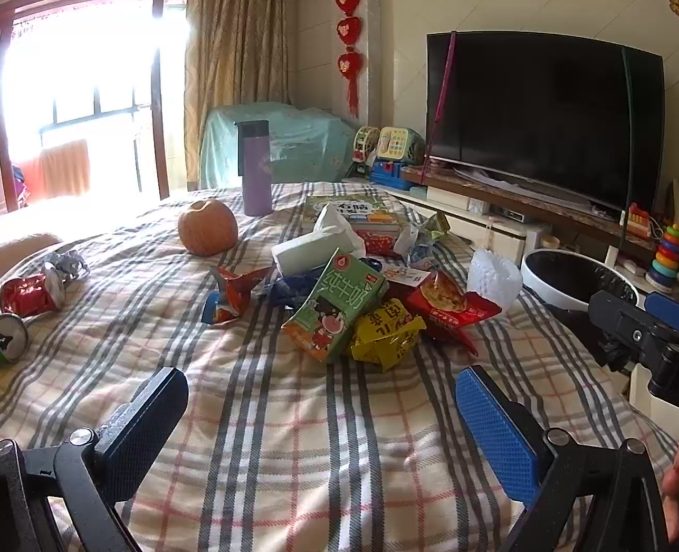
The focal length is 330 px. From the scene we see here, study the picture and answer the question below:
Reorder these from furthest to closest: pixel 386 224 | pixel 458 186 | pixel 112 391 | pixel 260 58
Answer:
pixel 260 58 > pixel 458 186 > pixel 386 224 > pixel 112 391

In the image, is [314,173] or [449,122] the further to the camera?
[314,173]

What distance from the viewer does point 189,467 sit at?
0.168 metres

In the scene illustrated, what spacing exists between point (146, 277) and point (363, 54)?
82.46 inches

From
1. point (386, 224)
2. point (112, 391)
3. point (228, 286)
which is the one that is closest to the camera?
point (112, 391)

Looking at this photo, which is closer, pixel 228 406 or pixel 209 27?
pixel 228 406

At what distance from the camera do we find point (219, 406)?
218mm

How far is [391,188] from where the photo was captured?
5.726 feet

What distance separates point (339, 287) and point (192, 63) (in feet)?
8.318

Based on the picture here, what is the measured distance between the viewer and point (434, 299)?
11.77 inches

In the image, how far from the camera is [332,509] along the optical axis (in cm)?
15.1

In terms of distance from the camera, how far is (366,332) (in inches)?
9.81

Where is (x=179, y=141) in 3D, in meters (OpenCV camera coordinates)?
(-1.247, -1.066, 2.183)

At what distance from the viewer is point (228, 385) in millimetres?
236

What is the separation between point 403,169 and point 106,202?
3285 mm

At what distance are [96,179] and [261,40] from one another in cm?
237.5

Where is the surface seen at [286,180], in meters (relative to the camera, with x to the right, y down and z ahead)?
(-0.302, -0.547, 1.800)

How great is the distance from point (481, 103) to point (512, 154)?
0.952ft

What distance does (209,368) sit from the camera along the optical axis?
0.813 ft

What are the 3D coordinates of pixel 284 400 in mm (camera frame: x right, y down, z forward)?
(-41, 94, 232)

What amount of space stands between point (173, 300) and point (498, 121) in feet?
5.052

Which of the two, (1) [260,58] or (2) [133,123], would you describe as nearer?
(1) [260,58]

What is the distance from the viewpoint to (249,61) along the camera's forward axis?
86.98 inches
